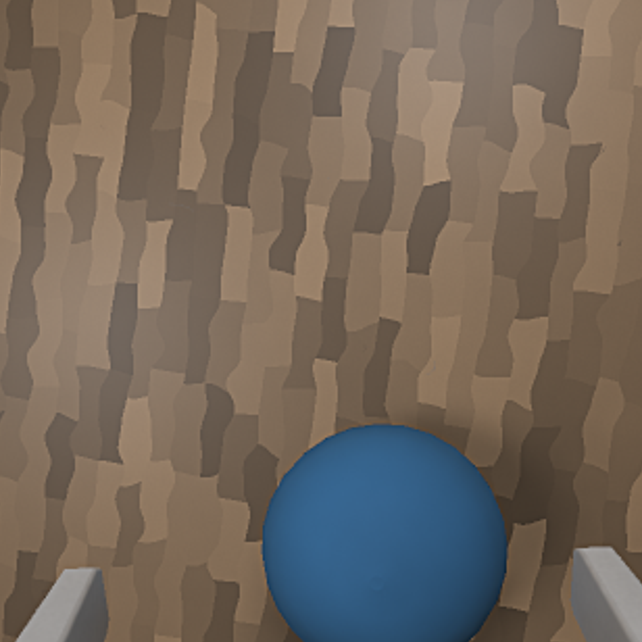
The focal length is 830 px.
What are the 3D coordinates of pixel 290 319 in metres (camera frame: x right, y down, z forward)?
(-0.009, 0.000, 0.262)

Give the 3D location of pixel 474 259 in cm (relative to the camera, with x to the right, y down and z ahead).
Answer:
(4.7, -1.9, 25.5)

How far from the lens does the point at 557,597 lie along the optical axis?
25.2 cm

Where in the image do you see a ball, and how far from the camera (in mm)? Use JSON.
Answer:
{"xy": [384, 549], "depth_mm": 193}

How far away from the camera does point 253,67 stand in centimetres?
26.4

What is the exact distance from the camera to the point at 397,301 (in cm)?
25.8

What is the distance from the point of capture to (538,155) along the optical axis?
9.97 inches

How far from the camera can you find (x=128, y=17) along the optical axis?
268 mm

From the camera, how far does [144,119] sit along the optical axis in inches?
10.54

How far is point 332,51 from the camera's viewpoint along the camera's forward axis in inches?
10.26

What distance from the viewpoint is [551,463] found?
25.2 centimetres
